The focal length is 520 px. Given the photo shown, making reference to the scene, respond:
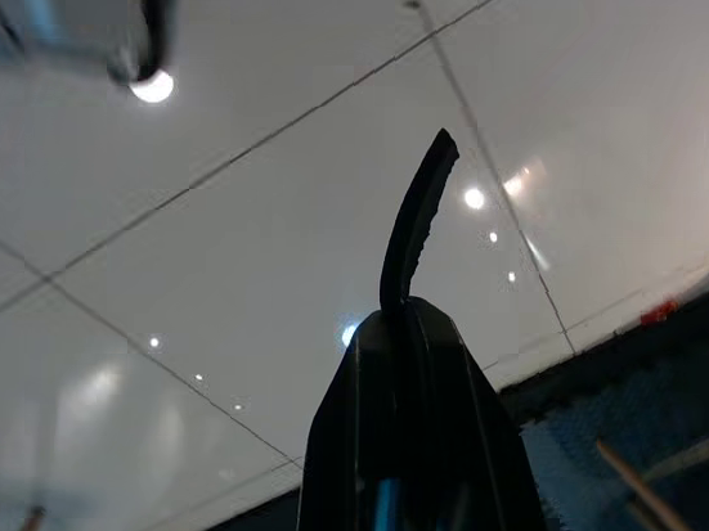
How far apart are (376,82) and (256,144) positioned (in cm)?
19.8

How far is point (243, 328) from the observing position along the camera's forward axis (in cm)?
94.8

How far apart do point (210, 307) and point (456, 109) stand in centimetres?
52.7

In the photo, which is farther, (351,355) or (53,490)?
(53,490)

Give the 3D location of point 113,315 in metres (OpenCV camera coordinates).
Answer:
(-0.405, 0.084, 0.877)

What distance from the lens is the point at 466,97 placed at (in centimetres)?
79.0

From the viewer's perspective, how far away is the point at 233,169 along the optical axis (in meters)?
0.777

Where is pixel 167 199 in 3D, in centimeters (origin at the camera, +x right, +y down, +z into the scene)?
(-28.2, -9.9, 78.3)

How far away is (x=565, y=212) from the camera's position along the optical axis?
962mm

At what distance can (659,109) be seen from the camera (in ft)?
2.922

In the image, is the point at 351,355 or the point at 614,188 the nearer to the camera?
the point at 351,355

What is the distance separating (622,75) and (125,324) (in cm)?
93.2

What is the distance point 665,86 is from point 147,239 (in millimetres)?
897

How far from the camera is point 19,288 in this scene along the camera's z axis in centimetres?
81.9

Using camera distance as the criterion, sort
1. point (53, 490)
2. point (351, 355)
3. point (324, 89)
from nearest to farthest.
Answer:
point (351, 355) < point (324, 89) < point (53, 490)

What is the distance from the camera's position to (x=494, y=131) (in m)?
0.841

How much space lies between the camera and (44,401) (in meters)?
0.933

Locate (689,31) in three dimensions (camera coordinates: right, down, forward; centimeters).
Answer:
(55.0, -38.5, 83.8)

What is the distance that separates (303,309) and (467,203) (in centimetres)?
34.9

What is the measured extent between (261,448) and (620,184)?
2.960ft

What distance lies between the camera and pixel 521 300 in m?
1.069

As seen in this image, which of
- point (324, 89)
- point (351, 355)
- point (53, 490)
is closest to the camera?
point (351, 355)
